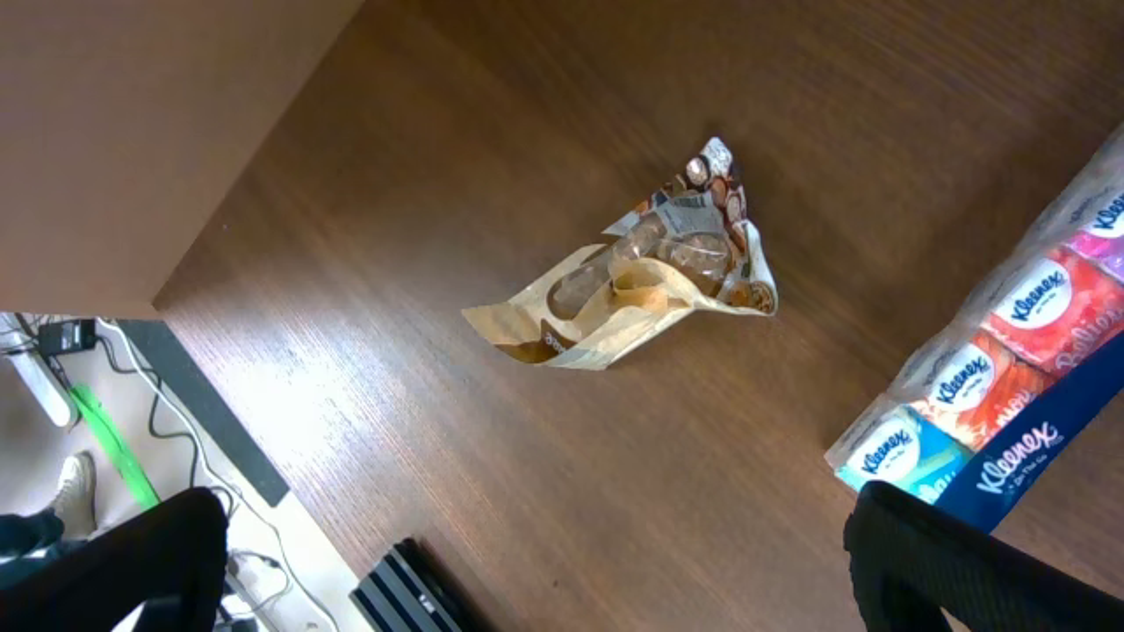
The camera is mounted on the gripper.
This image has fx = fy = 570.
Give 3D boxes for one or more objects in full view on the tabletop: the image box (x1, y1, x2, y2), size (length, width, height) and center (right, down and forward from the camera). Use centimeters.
- crumpled snack wrapper: [462, 139, 778, 370], [20.6, 11.5, 7.6], [4.4, -1.5, 37.5] cm

